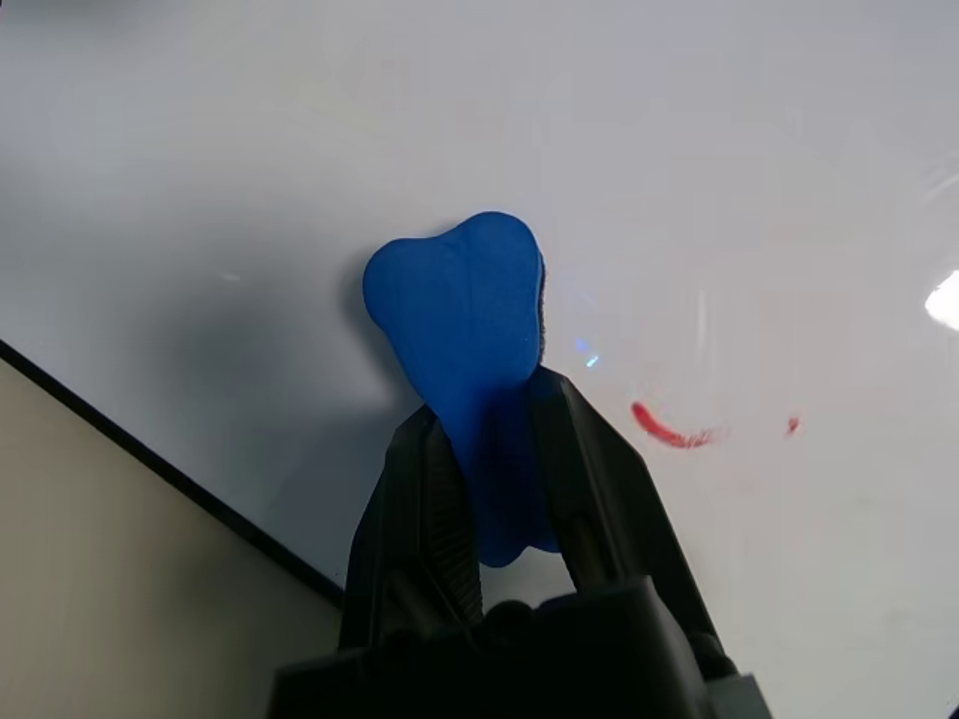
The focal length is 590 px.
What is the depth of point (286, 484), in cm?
17.1
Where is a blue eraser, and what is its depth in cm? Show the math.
Position in the image: (451, 298)
Opposite edges: (439, 235), (535, 546)
Size in pixels = √((535 - 439)² + (546 - 235)²) = 325 px
Physical size ≈ 7.2 cm
Distance from the camera = focal length · physical size / size in pixels = 590 · 7.2 / 325 = 13.1 cm
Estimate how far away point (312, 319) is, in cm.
16.6
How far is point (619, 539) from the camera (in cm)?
8.1
